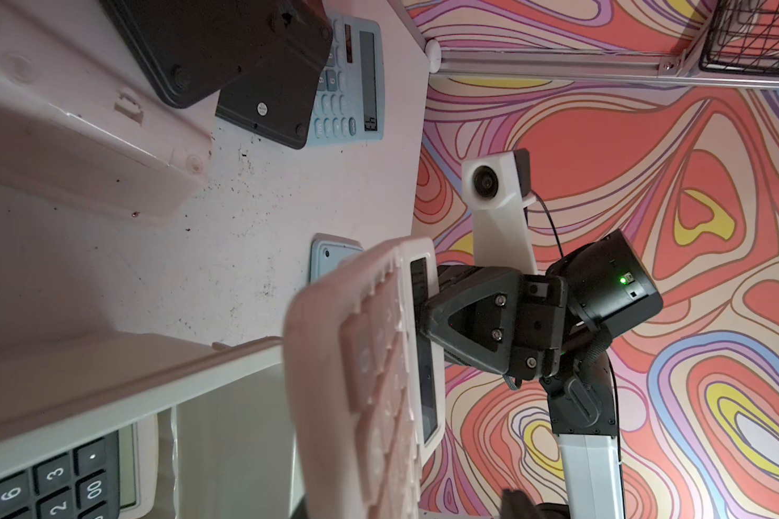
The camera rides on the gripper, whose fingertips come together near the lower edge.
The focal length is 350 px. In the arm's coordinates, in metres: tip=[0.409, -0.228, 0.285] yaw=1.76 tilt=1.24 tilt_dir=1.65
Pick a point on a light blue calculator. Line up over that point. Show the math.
Light blue calculator: at (349, 106)
Where the gripper would land: (117, 394)
Offset right in the image ~ 0.367 m
Offset up in the image ~ 0.059 m
Image right, in the arm's axes = (cos(yaw), sin(yaw)) = (cos(1.76), sin(1.76)) = (-0.188, 0.982)
Image up, in the arm's axes = (-sin(yaw), cos(yaw)) = (-0.982, -0.188)
Move = offset right * image right + offset up * image up = 0.367 * (-0.188, 0.982) + 0.059 * (-0.982, -0.188) = (-0.127, 0.349) m
New position = tip + move = (0.409, -0.228) + (-0.127, 0.349) = (0.282, 0.121) m
Length of the move = sqrt((-0.127)**2 + 0.349**2) = 0.371 m
Lined up before moving (within 0.02 m)? 0.371 >= 0.02, so no
